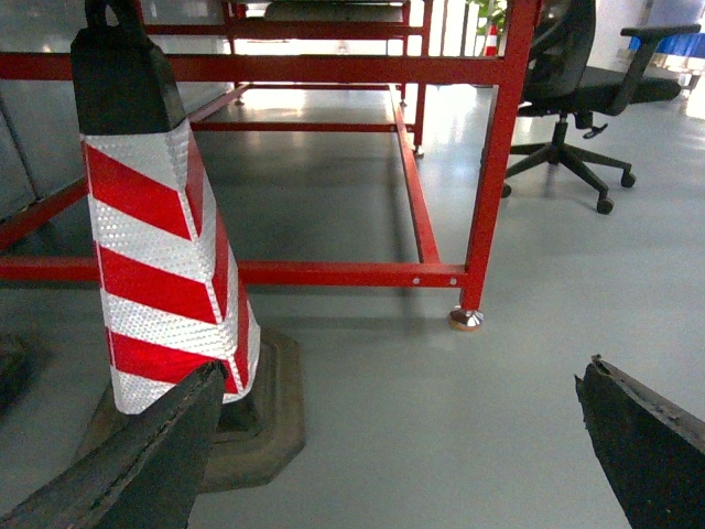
Prompt: Are the camera and the point at (378, 343) separated by more than 7 feet? True or false?
Response: False.

Prompt: Find the real distance, not the image one, between the point at (145, 278) and the point at (403, 138). [feet]
Response: 5.0

Prompt: Are the camera and the point at (403, 138) more than 15 feet apart? True or false?
Response: False.

Prompt: camera to the point at (145, 278) distance pls
[feet]
Response: 2.0

Prompt: Find the distance between the point at (630, 387) and the camera. [feet]
Response: 0.3

Prompt: Tell me the distance between the camera and the point at (407, 173). [feet]
Response: 5.0

Prompt: I'd like the distance from the camera to the point at (589, 105). [feet]
Response: 4.9

Prompt: Need depth of the point at (568, 61) from the camera. [feet]
Response: 4.8

